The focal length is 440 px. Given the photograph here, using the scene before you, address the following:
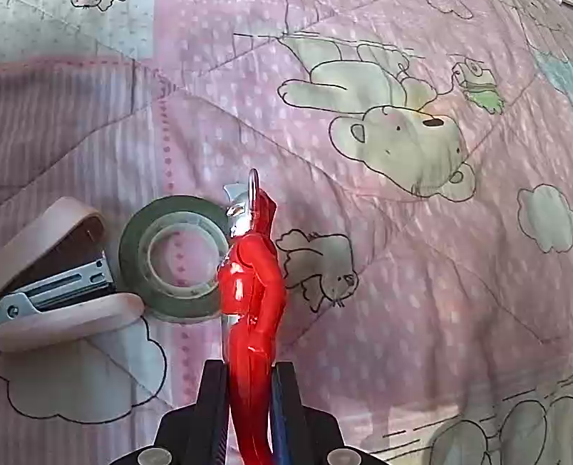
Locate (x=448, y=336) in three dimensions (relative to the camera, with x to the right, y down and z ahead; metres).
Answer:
(0.072, 0.045, 0.180)

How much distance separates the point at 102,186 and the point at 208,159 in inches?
1.82

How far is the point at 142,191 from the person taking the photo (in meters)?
0.170

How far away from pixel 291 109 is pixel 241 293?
0.116 metres

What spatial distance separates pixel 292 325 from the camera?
0.540 ft

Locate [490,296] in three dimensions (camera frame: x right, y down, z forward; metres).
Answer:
(0.100, 0.030, 0.196)

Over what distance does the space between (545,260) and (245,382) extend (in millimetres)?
192

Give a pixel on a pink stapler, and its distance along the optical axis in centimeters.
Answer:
(48, 288), 12.8 centimeters

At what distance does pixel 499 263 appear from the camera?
0.205 meters

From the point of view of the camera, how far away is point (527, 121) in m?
0.265

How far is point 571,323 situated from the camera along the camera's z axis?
8.12 inches

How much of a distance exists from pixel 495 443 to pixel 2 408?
0.205m

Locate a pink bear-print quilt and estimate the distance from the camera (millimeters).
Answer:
[390, 77], 238 millimeters

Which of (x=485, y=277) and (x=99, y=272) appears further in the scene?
(x=485, y=277)

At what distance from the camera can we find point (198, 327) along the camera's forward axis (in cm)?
15.4

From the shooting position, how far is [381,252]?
188 mm

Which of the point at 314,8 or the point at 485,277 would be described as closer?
the point at 485,277

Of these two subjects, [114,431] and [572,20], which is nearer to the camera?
[114,431]

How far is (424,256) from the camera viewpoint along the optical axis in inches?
7.61
